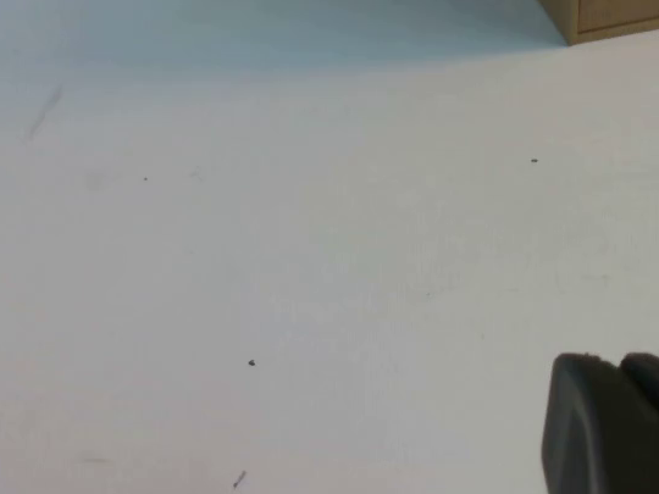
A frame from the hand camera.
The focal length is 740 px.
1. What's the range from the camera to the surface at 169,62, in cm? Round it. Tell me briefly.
49 cm, roughly.
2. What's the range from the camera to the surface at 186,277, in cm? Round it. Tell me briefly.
33 cm, roughly.
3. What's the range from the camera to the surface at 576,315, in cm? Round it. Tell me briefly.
28 cm, roughly.
